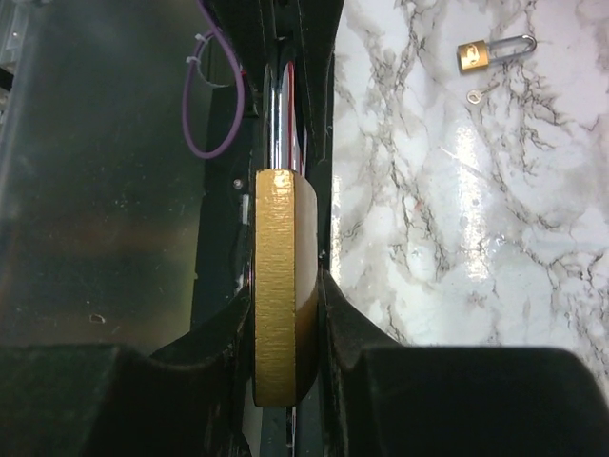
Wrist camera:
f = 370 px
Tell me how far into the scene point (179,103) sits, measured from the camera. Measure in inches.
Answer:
19.6 inches, roughly.
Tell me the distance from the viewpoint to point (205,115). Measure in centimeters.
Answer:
48.0 centimeters or so.
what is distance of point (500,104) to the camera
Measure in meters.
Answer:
0.378 meters, roughly.
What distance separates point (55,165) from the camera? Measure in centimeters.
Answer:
It's about 54.5 centimeters away.
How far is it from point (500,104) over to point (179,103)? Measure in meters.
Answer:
They're about 0.391 meters apart.
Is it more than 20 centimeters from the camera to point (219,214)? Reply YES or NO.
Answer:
YES
